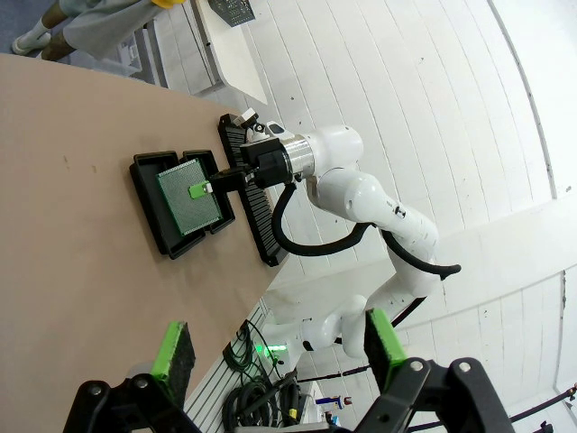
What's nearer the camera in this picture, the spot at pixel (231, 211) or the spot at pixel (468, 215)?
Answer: the spot at pixel (231, 211)
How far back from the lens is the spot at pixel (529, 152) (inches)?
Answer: approximately 69.6 in
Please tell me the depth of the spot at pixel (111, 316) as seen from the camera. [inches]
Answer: approximately 15.7 in
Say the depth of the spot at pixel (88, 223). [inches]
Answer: approximately 16.0 in
